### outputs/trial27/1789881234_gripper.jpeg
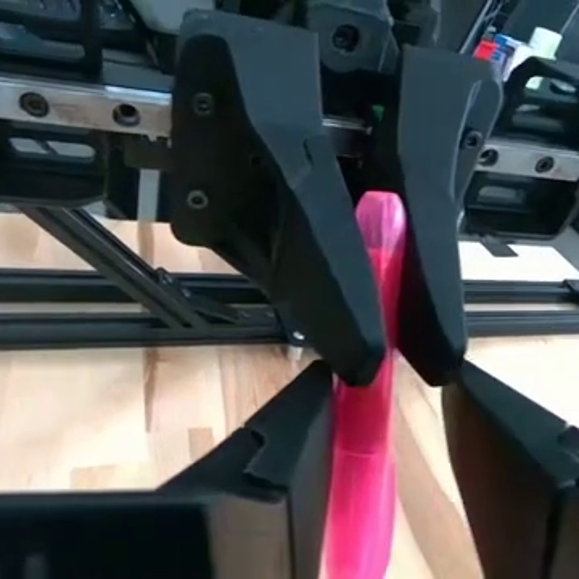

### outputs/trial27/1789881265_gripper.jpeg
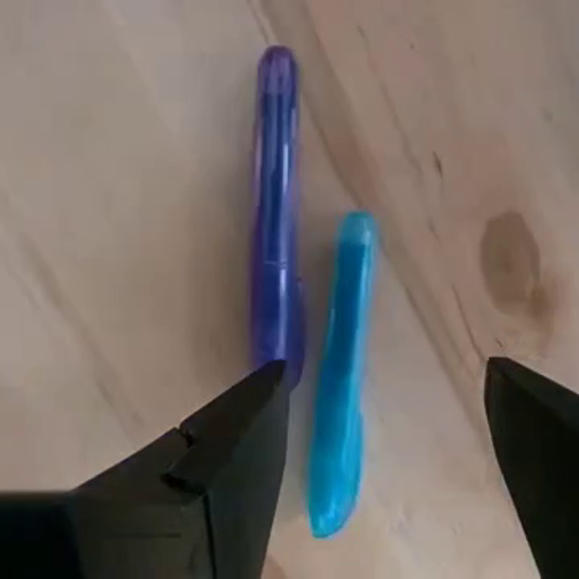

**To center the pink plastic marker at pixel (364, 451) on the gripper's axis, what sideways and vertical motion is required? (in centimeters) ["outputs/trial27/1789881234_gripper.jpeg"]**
left 0.6 centimeters; down 1.1 centimeters

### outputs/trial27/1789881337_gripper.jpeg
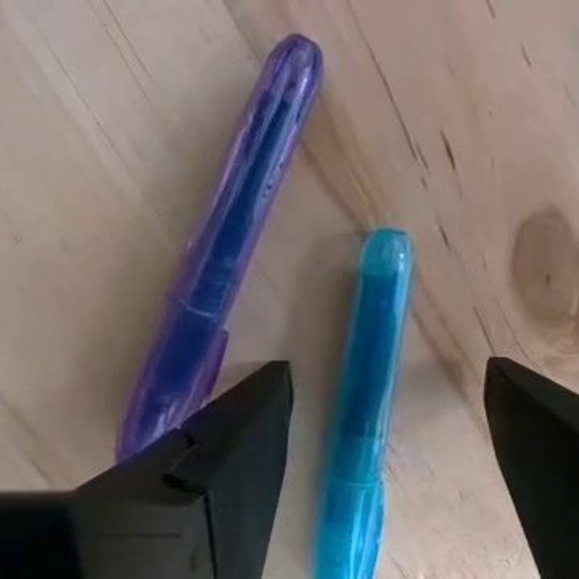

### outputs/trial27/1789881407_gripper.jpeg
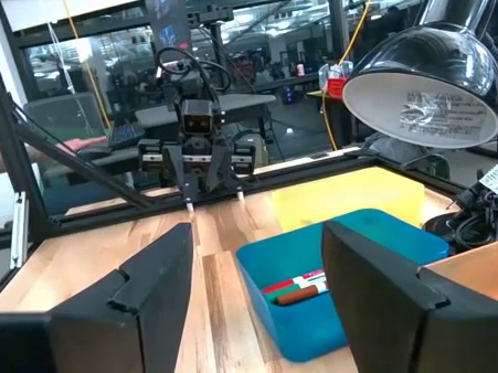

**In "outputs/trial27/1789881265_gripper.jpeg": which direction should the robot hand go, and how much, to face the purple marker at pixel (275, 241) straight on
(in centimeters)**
left 2.7 centimeters; up 2.1 centimeters

